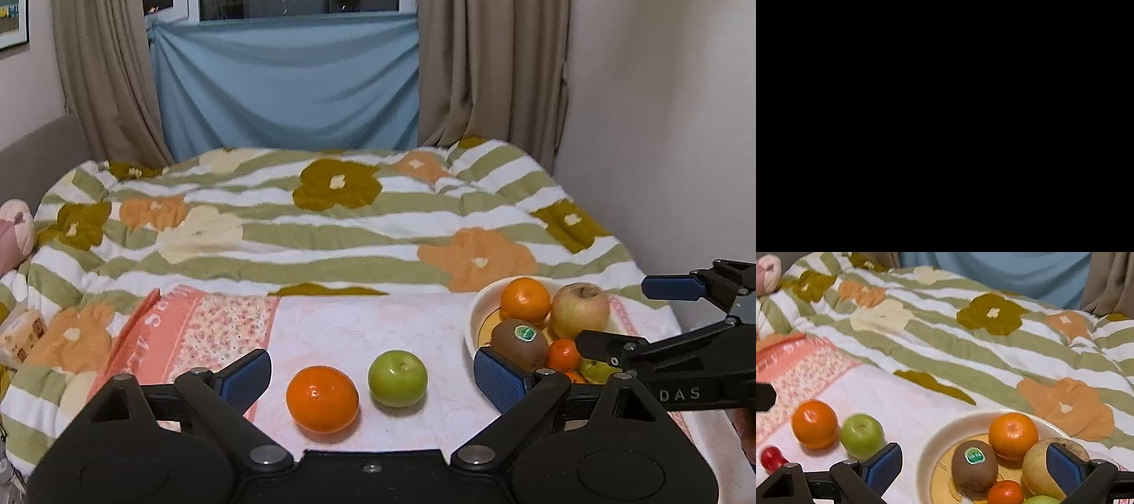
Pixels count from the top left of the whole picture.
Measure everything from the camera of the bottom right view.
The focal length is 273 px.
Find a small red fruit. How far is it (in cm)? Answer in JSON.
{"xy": [770, 457], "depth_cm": 24.9}
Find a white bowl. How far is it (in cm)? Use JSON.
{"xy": [932, 450], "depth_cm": 30.0}
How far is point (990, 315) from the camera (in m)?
0.964
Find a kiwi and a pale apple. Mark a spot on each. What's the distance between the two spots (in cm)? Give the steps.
Kiwi: pixel (973, 467), depth ≈ 26.4 cm
Pale apple: pixel (1038, 468), depth ≈ 25.1 cm
Offset across the image ≈ 6.2 cm
Depth offset = 26.4 − 25.1 = 1.3 cm
Distance = √(offset across the image² + depth offset²) = √(6.2² + 1.3²) = 6.3 cm
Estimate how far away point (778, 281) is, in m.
0.907
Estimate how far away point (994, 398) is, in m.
0.679
